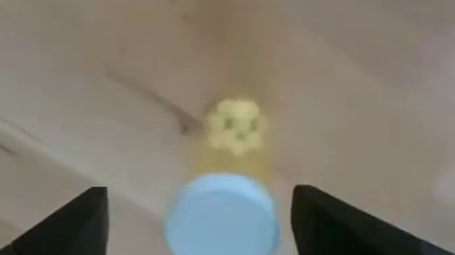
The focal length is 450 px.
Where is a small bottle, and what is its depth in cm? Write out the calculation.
Position in the image: (222, 224)
Edges: (176, 193), (267, 183)
Apparent size = √((267 - 176)² + (193 - 183)²) = 92 px
True size ≈ 1.9 cm
Depth = focal length · true size / apparent size = 450 · 1.9 / 92 = 9.3 cm
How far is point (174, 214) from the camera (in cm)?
9.3
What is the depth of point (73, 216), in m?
0.086
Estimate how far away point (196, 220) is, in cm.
9.2
